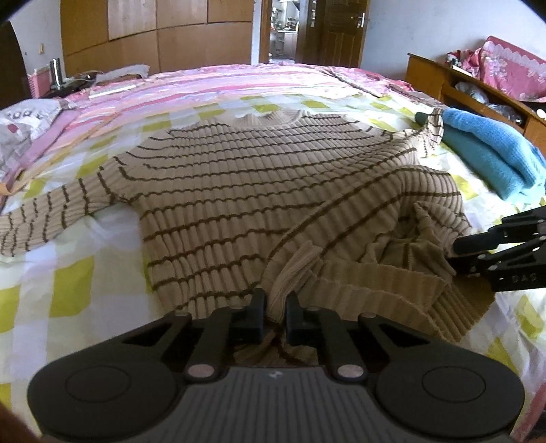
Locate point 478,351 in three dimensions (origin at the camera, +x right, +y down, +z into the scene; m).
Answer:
(0.178, 0.101, 0.151)

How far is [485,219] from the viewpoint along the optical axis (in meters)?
0.277

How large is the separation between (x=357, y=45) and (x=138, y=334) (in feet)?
9.514

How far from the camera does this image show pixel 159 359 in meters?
0.060

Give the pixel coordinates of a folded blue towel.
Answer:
(495, 153)

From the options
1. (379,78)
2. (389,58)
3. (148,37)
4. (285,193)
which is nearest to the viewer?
(285,193)

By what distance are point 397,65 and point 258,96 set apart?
216.5 centimetres

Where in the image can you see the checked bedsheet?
(68, 273)

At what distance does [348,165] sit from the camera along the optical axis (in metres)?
0.296

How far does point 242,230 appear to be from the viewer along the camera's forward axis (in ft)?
0.711

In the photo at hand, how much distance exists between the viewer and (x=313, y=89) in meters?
0.679

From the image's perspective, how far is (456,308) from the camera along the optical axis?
0.170 meters

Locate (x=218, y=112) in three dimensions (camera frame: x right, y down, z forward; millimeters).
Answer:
(-111, -242, 451)

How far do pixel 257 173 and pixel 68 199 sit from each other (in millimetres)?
223

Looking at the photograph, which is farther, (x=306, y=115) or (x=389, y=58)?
(x=389, y=58)

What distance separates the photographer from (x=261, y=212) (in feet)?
0.770

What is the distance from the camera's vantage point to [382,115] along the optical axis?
1.705 ft

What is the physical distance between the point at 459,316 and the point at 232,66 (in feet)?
4.195

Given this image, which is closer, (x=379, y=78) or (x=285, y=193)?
(x=285, y=193)
